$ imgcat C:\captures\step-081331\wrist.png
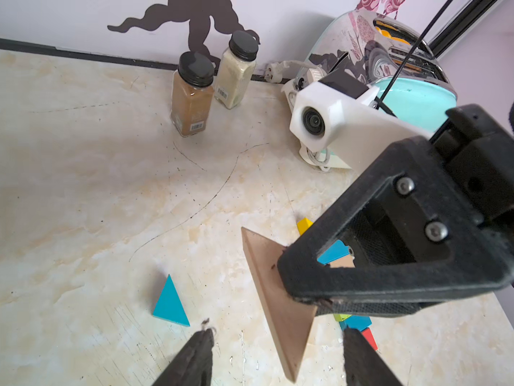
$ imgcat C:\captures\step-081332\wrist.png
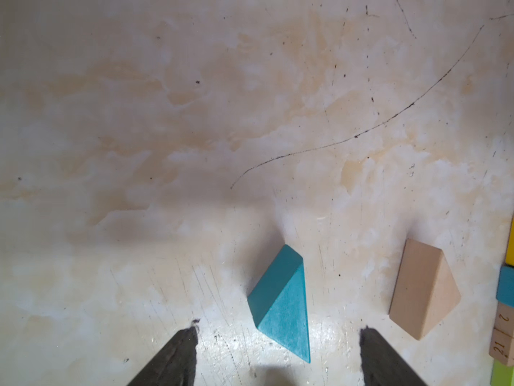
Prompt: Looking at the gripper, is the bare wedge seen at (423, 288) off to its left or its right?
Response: right

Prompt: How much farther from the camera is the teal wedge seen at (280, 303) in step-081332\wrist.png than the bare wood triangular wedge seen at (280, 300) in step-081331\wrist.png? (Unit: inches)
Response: 1.3

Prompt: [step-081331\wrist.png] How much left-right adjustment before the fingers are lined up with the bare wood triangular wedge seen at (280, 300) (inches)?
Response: 0.1 to the right

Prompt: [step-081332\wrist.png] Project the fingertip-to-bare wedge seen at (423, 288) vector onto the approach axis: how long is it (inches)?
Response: 2.2

